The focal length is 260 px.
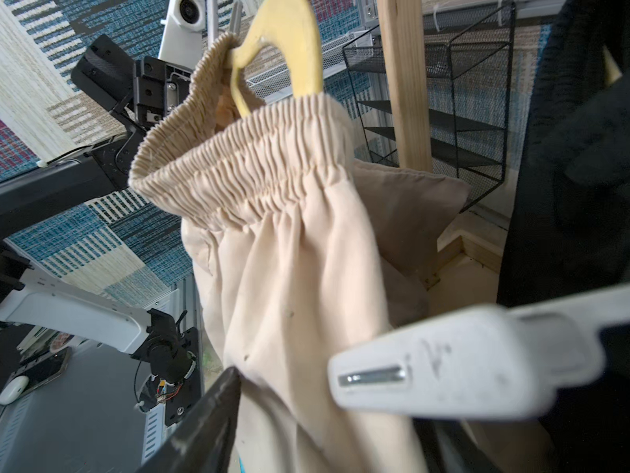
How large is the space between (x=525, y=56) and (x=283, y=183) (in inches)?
21.67

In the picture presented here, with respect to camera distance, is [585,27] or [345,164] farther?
[585,27]

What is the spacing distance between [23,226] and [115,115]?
18.0 cm

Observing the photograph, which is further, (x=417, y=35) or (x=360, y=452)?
(x=417, y=35)

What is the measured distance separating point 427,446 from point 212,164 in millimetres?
102

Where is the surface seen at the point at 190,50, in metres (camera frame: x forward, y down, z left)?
(0.316, -0.206, 0.147)

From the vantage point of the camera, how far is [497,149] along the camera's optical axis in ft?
1.749

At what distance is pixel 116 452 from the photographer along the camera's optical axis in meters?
0.522

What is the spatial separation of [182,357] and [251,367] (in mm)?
585

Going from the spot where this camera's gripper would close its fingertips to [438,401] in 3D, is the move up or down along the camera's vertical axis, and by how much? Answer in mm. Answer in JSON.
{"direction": "up", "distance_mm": 20}

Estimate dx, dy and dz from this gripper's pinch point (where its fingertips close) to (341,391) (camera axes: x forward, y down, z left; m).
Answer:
(-0.021, -0.010, -0.005)

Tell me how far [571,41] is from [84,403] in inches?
38.55

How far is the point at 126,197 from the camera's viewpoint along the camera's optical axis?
690 mm

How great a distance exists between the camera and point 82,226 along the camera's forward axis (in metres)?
0.683

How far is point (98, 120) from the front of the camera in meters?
0.596

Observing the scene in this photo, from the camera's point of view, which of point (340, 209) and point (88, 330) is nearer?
point (340, 209)

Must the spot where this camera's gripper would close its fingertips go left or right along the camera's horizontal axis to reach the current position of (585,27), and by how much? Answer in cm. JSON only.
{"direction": "right", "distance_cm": 18.2}

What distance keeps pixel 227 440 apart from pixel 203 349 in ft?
2.053

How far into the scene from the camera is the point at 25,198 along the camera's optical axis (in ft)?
1.120

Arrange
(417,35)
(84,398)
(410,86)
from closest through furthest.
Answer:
(417,35), (410,86), (84,398)

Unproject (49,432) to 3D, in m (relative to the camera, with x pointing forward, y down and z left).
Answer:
(0.607, 0.409, 0.594)

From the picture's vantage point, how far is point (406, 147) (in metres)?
0.353

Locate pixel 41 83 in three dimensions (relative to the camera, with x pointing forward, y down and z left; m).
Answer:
(0.536, -0.284, 0.545)

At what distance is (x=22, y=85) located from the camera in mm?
528

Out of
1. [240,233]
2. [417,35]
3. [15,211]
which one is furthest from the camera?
[15,211]

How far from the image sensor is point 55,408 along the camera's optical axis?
65.2 centimetres

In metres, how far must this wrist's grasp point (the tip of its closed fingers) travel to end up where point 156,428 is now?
0.616
